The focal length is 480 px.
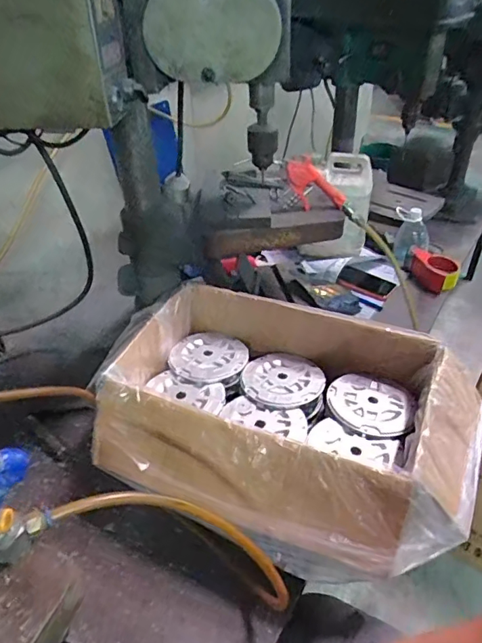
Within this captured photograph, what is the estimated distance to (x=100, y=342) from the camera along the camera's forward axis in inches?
42.81

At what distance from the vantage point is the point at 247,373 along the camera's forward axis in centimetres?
80.2

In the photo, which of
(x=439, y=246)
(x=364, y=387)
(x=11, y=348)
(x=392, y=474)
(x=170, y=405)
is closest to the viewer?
(x=392, y=474)

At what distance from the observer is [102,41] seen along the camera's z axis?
1.819 ft

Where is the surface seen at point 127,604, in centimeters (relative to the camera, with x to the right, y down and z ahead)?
(-15.2, 38.1, 64.5)

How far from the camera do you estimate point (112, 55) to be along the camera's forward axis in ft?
1.914

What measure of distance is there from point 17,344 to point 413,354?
0.818 m

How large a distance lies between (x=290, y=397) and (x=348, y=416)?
0.095 metres

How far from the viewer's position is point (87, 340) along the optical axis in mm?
1084

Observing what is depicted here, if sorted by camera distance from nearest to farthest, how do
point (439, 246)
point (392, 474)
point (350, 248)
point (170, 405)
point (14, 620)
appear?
1. point (14, 620)
2. point (392, 474)
3. point (170, 405)
4. point (350, 248)
5. point (439, 246)

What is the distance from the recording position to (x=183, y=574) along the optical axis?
2.230ft

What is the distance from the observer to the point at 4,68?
58.0cm

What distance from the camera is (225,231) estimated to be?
84.6 cm

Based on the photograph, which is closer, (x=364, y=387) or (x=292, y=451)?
(x=292, y=451)

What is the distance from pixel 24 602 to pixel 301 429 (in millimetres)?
443

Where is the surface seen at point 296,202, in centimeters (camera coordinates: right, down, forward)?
(10.3, -22.0, 88.3)

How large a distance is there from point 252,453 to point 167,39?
1.872 feet

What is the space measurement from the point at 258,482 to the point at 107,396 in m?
0.245

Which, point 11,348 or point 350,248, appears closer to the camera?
point 11,348

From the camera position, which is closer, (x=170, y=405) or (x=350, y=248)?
(x=170, y=405)

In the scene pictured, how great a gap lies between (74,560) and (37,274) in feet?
2.616

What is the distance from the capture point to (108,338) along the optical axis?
109.0cm

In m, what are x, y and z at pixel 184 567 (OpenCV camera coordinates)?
(-0.081, 0.353, 0.689)
